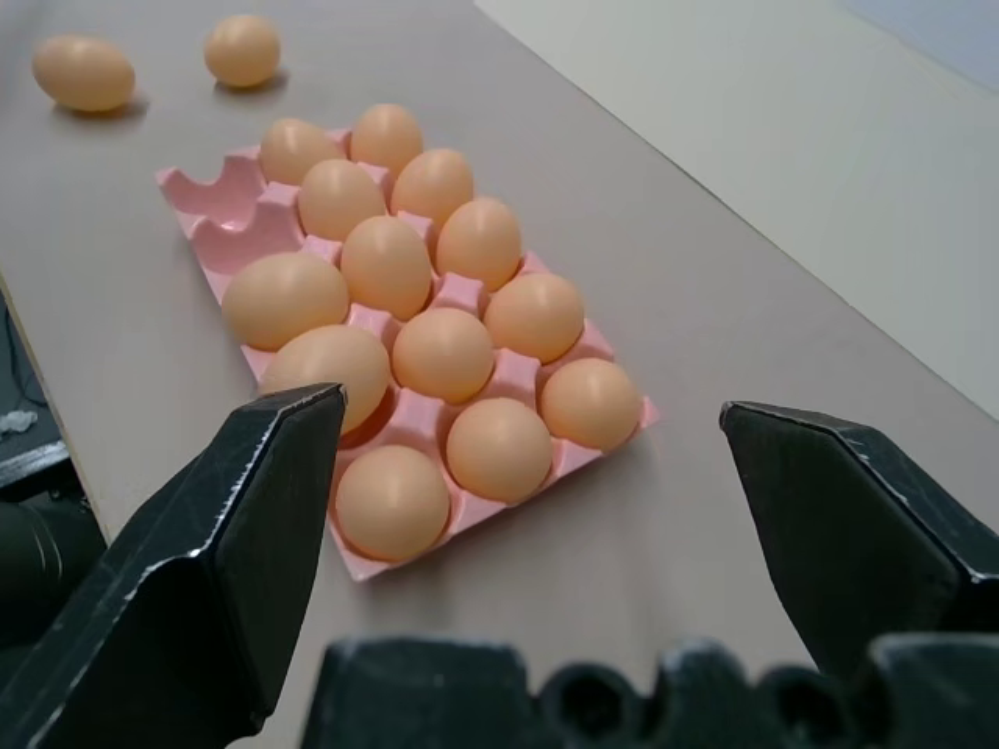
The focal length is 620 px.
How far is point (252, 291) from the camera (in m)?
0.23
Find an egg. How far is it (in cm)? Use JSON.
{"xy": [88, 77], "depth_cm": 34.0}
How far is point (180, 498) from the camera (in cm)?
6.1
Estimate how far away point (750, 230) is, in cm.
37.0
